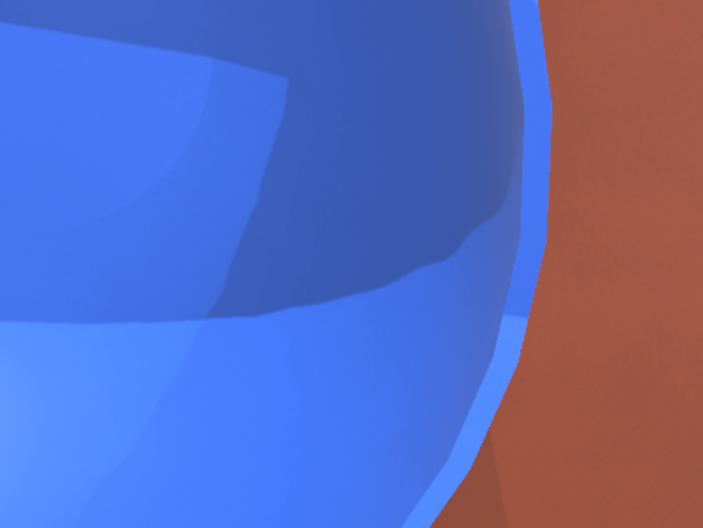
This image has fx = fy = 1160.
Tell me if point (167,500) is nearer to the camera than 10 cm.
no

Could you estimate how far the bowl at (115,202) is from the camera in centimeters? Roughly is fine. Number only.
21

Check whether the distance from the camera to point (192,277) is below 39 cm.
yes

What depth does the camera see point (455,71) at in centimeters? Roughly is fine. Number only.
16

